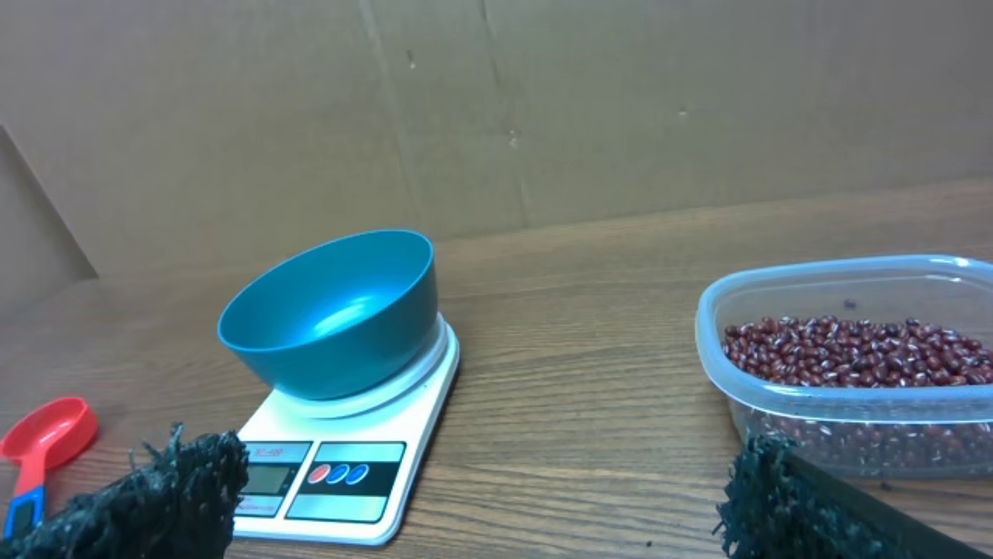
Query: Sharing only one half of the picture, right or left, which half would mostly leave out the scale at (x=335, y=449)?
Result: right
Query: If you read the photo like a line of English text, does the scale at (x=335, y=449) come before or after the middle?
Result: before
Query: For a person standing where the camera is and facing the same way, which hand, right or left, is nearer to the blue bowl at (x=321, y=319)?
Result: left
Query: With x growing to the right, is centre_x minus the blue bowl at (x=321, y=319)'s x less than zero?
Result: no
